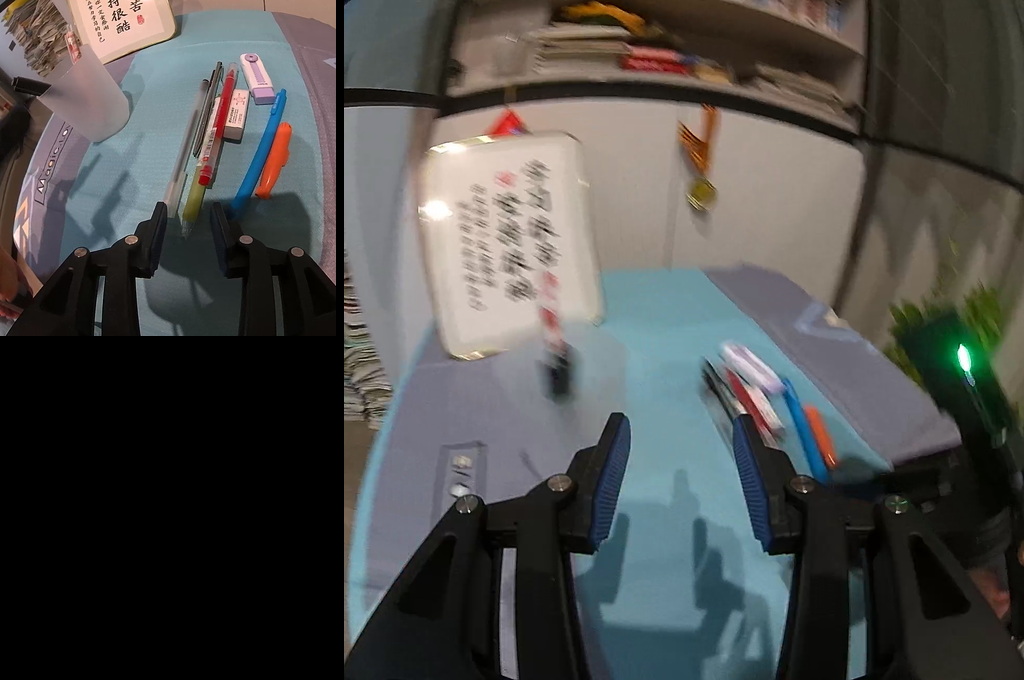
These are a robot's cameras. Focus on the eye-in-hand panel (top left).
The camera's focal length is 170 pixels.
- distance from the blue pen seen at 261,152 to the orange marker seen at 275,158: 0.012 m
- foreground pick, the teal mat seen at 284,51 vs the orange marker seen at 275,158: The orange marker
- the green-grip pen seen at 195,195 z distance from camera: 0.125 m
